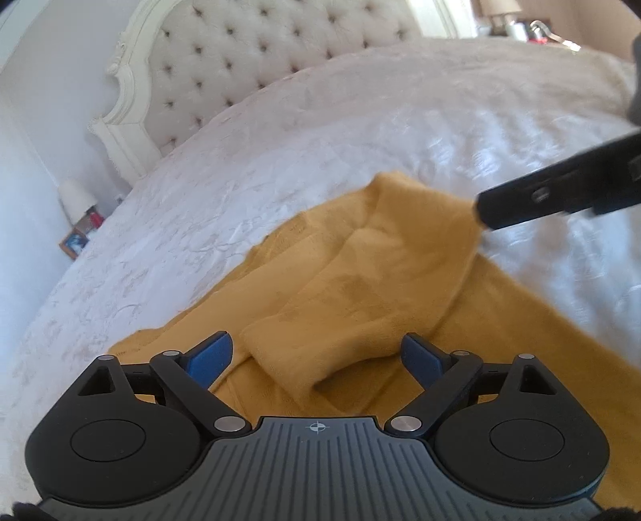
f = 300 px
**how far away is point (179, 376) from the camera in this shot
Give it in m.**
The depth is 0.079 m.

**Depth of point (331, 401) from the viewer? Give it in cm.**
Depth: 15.6 cm.

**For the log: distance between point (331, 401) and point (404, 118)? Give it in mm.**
Close to 454 mm.

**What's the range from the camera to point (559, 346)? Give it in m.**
The depth is 0.113 m.

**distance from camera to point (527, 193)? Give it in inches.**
Roughly 3.3 in.

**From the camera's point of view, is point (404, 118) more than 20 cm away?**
Yes.

